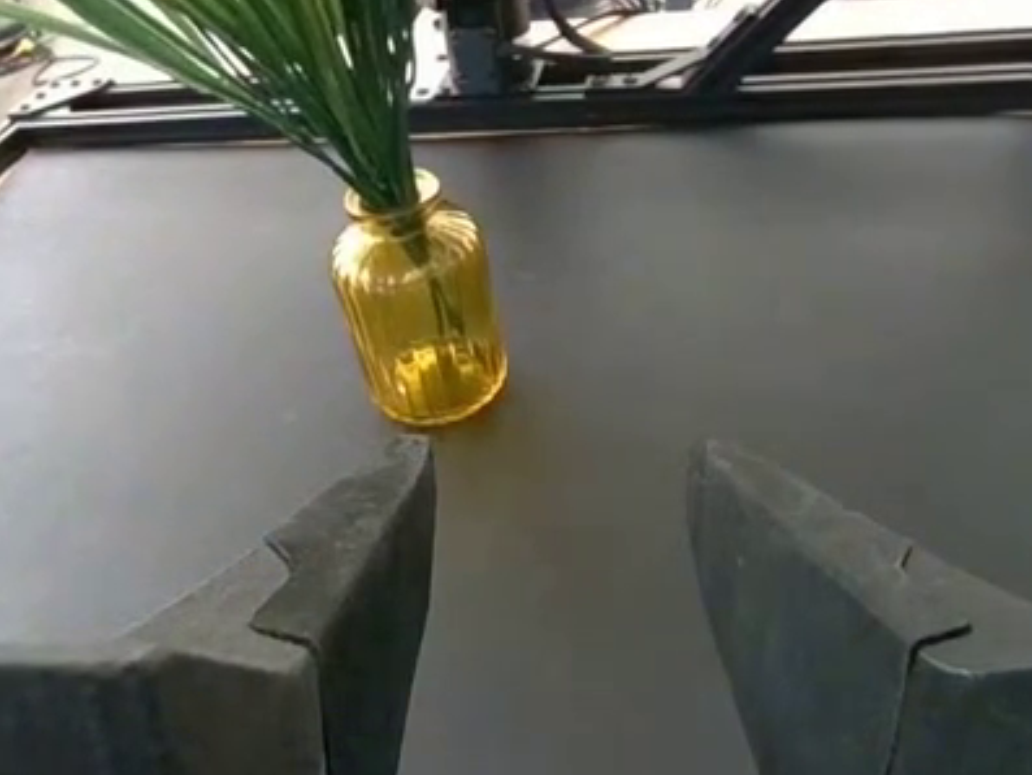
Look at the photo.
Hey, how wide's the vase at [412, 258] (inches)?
Approx. 2.2 inches.

